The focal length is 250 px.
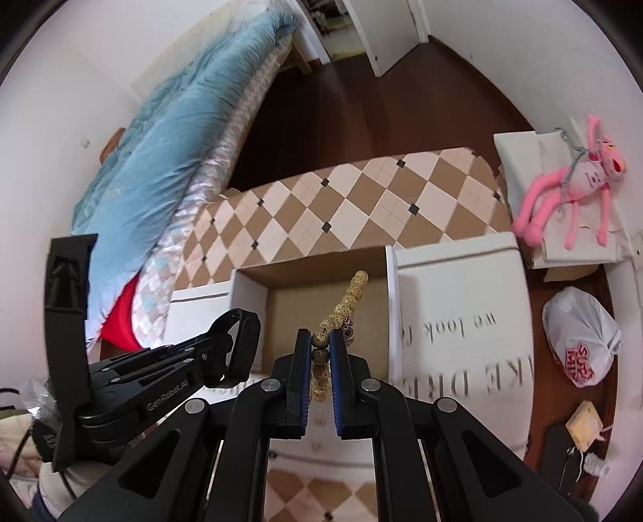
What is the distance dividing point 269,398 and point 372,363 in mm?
198

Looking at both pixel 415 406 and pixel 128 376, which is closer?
pixel 415 406

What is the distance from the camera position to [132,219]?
40.3 cm

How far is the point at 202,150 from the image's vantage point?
0.52 metres

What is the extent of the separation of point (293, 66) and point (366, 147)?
4.493ft

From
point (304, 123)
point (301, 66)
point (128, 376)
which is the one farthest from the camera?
point (301, 66)

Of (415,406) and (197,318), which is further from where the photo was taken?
(197,318)

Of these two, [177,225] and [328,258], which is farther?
[177,225]

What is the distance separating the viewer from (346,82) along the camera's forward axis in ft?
4.14

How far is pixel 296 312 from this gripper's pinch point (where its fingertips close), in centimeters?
18.1

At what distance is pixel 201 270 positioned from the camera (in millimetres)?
417

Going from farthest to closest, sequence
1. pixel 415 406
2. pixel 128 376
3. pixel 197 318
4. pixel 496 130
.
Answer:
1. pixel 496 130
2. pixel 197 318
3. pixel 128 376
4. pixel 415 406

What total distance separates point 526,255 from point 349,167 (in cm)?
49.4

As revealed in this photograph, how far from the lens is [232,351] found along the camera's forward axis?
0.669 feet

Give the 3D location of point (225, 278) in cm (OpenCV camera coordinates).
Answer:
(-15.2, 0.9, 38.2)

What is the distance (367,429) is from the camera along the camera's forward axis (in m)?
0.06

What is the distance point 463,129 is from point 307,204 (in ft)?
3.11

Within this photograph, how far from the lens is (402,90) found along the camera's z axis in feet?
3.40

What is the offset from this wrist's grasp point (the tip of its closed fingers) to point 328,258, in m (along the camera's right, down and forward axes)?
(0.008, -0.051, 0.124)

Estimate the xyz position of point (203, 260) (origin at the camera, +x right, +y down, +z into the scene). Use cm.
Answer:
(-21.4, -2.4, 42.4)

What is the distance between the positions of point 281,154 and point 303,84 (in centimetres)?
85.6

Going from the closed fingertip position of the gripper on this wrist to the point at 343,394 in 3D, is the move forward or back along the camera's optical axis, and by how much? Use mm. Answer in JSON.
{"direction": "back", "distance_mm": 55}

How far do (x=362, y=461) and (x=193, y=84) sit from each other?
991 mm

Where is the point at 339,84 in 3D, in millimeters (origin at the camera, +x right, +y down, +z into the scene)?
(131, -1242, 1276)

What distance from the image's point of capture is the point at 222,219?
1.451ft

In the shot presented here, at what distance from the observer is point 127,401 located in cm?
7.9

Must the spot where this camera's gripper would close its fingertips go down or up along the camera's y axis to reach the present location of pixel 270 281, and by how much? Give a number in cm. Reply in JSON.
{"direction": "up", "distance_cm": 2.6}
